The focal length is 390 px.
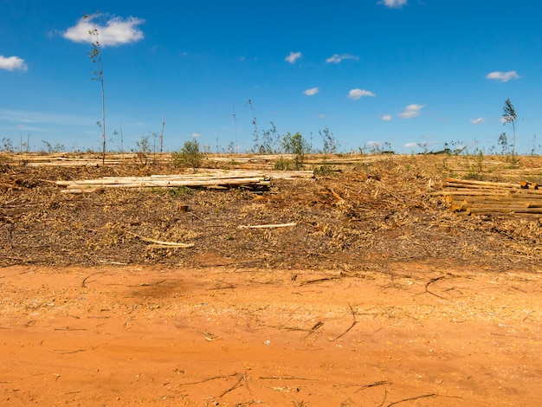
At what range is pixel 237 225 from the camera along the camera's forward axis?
25.7ft

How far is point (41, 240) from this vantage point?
23.2ft

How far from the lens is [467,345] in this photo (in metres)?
3.71

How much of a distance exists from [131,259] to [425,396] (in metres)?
4.77

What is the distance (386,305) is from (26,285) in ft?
15.1

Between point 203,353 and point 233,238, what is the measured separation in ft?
12.1

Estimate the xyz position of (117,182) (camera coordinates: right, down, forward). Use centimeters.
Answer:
(-426, -59, 1088)

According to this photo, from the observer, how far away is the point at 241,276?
5555 millimetres

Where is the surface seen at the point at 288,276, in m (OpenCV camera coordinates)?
(0.25, 1.04, 5.56)

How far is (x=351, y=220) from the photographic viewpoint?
8250 millimetres

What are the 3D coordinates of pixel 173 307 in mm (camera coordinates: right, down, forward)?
(-1114, 1193, 4492)

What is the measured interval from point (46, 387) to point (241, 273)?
2961mm

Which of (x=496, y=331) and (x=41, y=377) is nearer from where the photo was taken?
(x=41, y=377)

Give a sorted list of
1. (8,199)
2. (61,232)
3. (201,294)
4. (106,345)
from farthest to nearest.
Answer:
(8,199), (61,232), (201,294), (106,345)

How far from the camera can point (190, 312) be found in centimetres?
440

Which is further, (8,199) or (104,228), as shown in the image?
(8,199)

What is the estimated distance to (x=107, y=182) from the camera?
10.9 meters

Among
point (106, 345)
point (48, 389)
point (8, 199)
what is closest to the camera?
point (48, 389)

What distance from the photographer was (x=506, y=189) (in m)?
9.00

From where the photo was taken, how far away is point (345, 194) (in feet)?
32.1

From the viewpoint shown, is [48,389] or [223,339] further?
[223,339]

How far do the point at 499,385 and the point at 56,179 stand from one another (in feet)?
40.9

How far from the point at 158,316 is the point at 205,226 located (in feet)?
11.7
